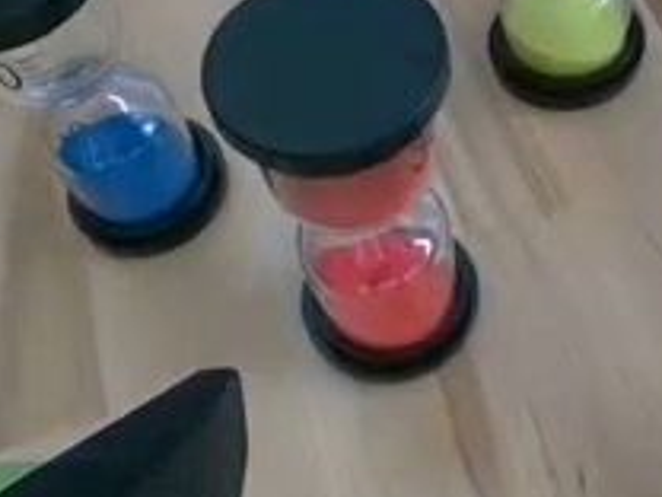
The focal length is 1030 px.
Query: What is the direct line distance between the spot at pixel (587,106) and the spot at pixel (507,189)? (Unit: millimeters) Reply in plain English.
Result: It's about 36 mm.
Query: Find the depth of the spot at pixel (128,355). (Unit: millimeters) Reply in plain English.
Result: Its depth is about 283 mm.
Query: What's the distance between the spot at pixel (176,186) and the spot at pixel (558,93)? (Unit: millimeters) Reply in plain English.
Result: Around 112 mm, point to point.
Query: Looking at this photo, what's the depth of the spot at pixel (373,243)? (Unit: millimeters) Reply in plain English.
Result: 225 mm or so.
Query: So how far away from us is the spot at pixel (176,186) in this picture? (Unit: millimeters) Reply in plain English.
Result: That's 290 mm.
